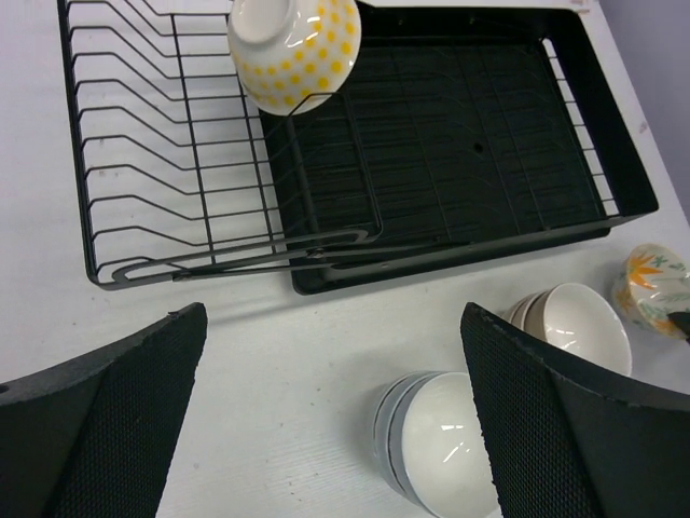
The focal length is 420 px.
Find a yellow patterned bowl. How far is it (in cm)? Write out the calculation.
Pixel: (293, 48)
Opposite edges: (233, 57), (356, 57)
Size in pixels = 356 - 233 = 123 px
Real size ≈ 9.8 cm
Distance = focal length · real size / size in pixels = 420 · 9.8 / 123 = 33.5 cm
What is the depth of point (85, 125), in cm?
44.7
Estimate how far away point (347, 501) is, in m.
0.42
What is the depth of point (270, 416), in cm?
42.3
